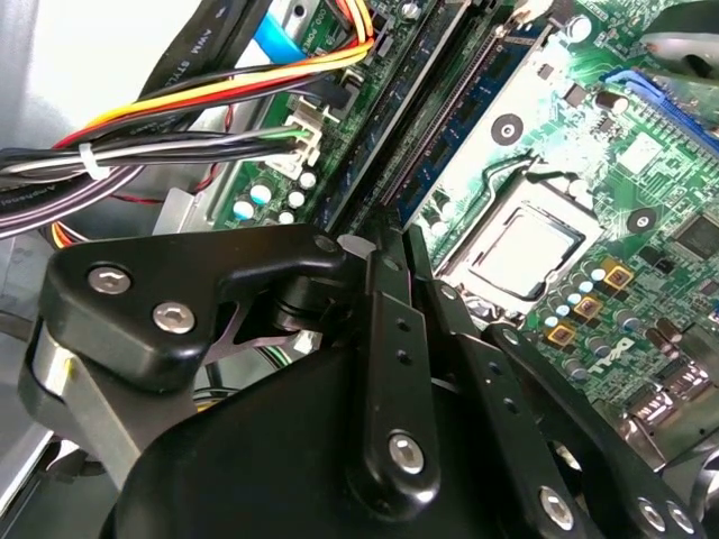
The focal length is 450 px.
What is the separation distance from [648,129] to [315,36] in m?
0.129

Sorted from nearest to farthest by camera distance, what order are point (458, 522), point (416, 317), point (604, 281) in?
point (458, 522), point (416, 317), point (604, 281)

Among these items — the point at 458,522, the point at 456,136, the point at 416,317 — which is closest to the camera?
the point at 458,522

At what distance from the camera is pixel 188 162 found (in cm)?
11.9

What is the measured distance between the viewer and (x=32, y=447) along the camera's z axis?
157 mm

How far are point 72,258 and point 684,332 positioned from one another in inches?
10.11

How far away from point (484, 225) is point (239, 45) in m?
0.115

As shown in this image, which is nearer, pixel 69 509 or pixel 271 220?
pixel 271 220

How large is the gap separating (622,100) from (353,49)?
9.6 centimetres

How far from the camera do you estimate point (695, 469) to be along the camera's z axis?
184mm

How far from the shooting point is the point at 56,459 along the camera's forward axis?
6.28 inches

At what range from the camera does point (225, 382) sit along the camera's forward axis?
0.781 ft

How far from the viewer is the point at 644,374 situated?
9.18 inches

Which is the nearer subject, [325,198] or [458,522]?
[458,522]

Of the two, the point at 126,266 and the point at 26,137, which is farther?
the point at 26,137

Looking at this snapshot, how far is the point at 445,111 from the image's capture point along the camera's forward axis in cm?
15.8

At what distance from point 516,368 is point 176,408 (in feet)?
0.267

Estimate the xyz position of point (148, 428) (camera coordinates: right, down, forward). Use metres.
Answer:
(-0.032, 0.025, 0.067)

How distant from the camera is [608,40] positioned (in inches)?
5.95

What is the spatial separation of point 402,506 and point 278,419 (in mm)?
23

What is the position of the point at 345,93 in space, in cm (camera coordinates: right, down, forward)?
(-0.4, -5.0, 13.0)

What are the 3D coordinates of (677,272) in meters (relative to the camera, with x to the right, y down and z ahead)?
(0.146, 0.003, 0.200)

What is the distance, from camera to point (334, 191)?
0.163 m
